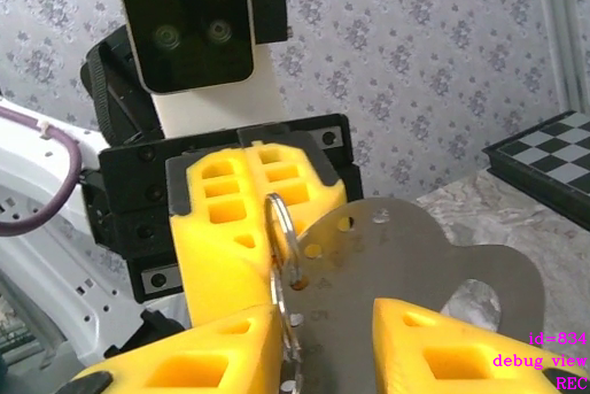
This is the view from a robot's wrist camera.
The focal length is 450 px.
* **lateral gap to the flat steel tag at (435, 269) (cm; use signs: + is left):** -3.1
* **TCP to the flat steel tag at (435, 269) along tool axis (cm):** 2.9
